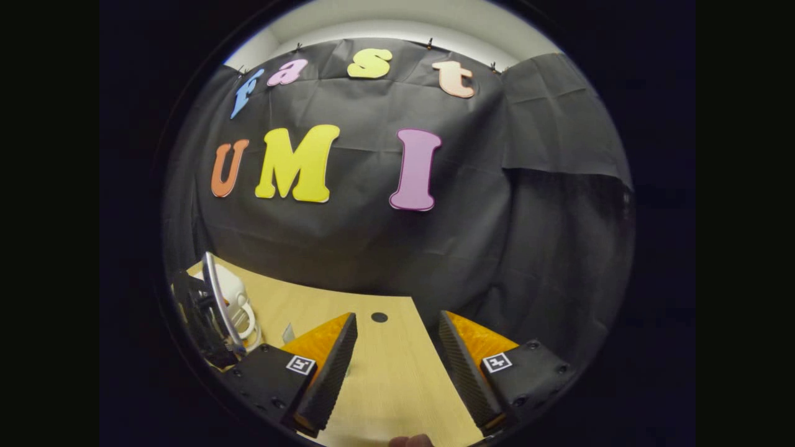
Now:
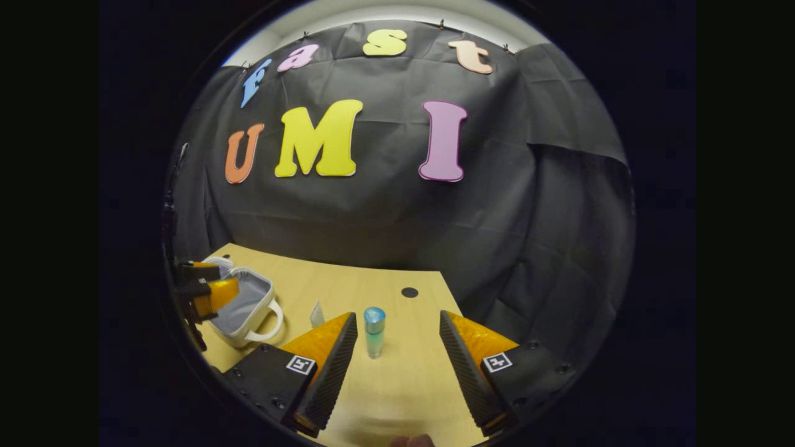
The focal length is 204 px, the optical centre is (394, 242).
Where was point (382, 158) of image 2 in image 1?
[354, 186]
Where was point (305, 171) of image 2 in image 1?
[283, 194]
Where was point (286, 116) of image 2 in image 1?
[269, 136]
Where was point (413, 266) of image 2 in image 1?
[384, 291]
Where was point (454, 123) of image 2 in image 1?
[427, 152]
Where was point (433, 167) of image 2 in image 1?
[403, 197]
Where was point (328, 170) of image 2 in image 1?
[304, 195]
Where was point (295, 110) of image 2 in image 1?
[277, 130]
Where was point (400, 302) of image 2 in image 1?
[370, 326]
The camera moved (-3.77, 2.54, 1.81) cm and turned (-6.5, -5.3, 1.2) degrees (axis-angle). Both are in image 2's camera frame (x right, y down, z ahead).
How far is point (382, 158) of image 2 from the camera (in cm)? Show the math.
Same point in image 1: (354, 186)
Lens distortion: too large to triangulate
Depth by eye ≈ 65.0 cm
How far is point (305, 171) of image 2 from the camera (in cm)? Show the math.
Same point in image 1: (283, 194)
Lens distortion: too large to triangulate
Depth by eye ≈ 66.9 cm
